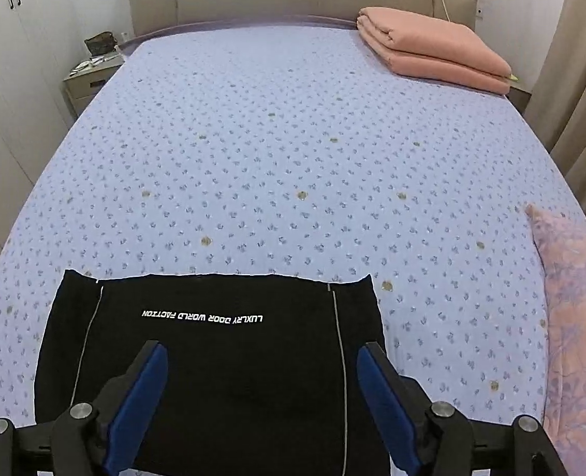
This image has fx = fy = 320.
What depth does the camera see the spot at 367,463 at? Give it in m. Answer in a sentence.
The spot at 367,463 sits 0.318 meters from the camera.
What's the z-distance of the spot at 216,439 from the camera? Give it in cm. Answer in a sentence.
The spot at 216,439 sits 32.7 centimeters from the camera.
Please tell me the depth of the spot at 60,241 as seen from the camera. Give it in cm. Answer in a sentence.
The camera sees the spot at 60,241 at a depth of 56.7 centimeters.
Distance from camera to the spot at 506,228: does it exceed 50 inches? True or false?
false
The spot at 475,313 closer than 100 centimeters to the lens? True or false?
true
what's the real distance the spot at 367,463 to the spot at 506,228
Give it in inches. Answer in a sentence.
The distance separating the spot at 367,463 and the spot at 506,228 is roughly 23.6 inches.
